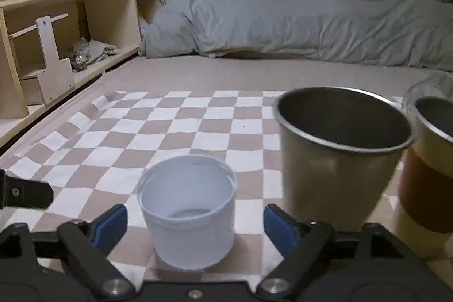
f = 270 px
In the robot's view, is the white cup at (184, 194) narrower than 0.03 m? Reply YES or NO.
NO
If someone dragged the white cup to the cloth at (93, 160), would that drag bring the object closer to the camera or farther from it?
Farther
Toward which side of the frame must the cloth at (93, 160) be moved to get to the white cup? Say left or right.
Right
